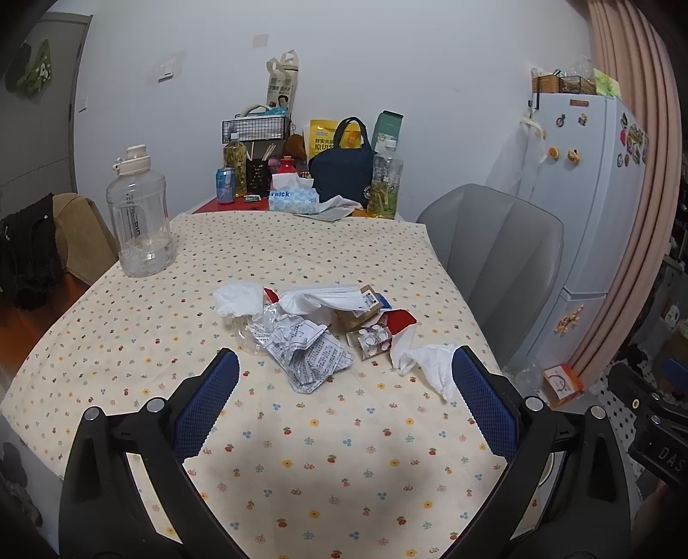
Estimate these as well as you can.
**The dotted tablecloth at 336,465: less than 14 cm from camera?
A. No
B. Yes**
A.

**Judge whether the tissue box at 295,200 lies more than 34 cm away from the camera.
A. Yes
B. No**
A.

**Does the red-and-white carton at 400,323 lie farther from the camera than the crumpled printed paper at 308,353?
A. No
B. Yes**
B.

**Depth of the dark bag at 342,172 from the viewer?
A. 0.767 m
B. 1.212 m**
A.

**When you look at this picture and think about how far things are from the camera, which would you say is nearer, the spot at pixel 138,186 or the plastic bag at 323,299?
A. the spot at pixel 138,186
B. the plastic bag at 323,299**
B.

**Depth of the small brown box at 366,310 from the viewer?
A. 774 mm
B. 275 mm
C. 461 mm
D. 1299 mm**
B.

